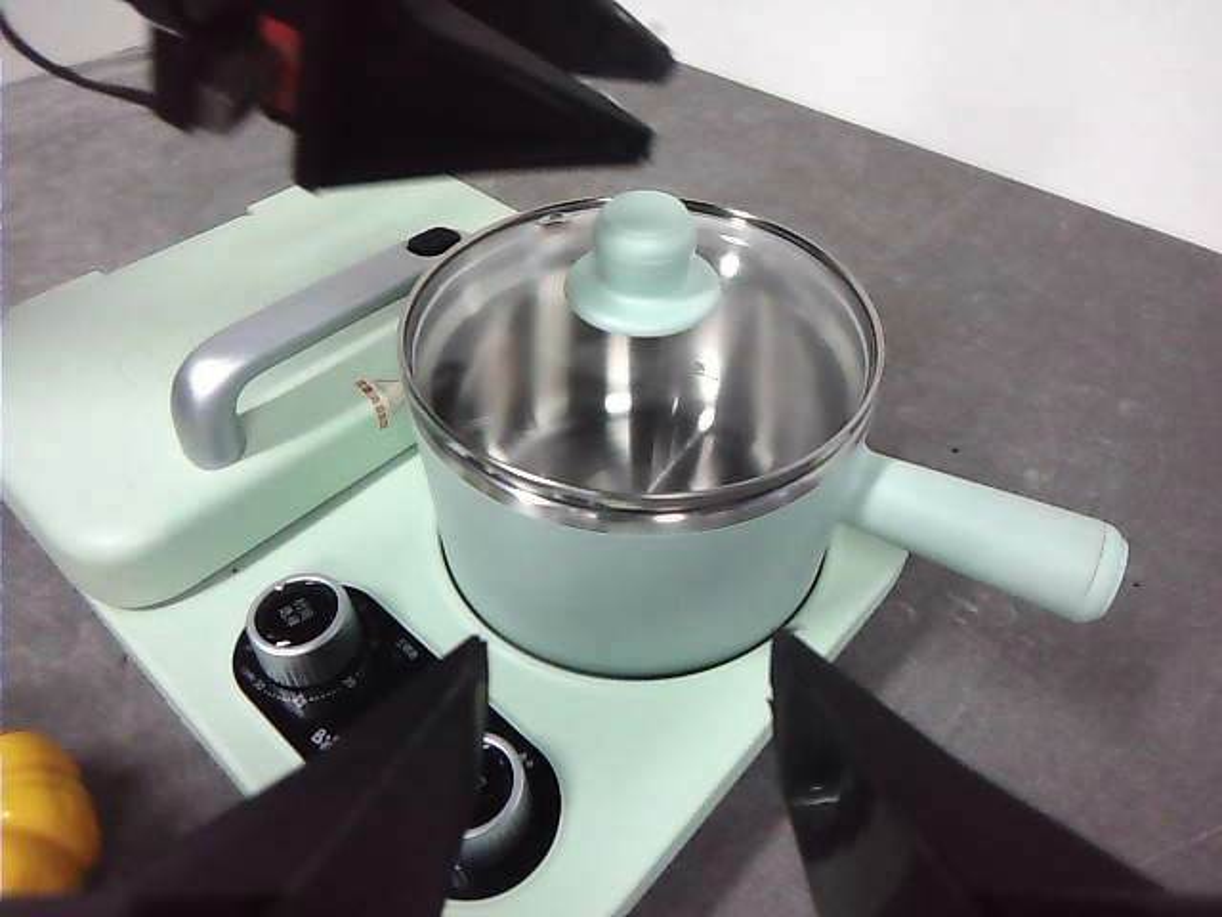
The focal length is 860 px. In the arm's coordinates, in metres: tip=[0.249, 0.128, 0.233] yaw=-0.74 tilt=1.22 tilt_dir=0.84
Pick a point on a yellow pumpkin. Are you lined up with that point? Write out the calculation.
Yellow pumpkin: pixel (48, 822)
Where the gripper would land, going straight down: below the image
Offset right in the image ≈ -0.184 m
Offset up in the image ≈ 0.053 m
Image right, in the arm's axes = (cos(yaw), sin(yaw)) = (cos(-0.74), sin(-0.74)) = (0.738, -0.674)
Image up, in the arm's axes = (-sin(yaw), cos(yaw)) = (0.674, 0.738)
Move = offset right * image right + offset up * image up = -0.184 * (0.738, -0.674) + 0.053 * (0.674, 0.738) = (-0.100, 0.163) m
New position = tip + move = (0.249, 0.128) + (-0.100, 0.163) = (0.149, 0.291) m
Distance to move = sqrt((-0.100)^2 + 0.163^2) = 0.191 m
Lined up (within 0.02 m)? 0.191 >= 0.02, so no
